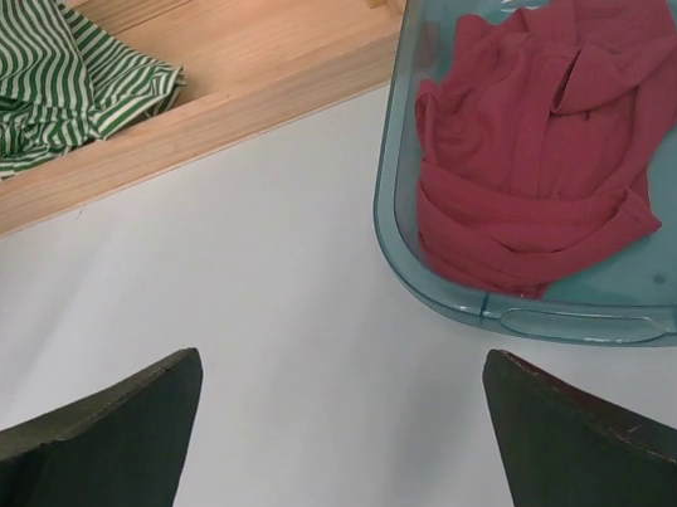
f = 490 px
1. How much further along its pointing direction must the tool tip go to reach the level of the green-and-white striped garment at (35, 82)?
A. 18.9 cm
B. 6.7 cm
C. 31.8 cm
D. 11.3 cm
C. 31.8 cm
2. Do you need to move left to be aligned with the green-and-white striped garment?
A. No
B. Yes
B. Yes
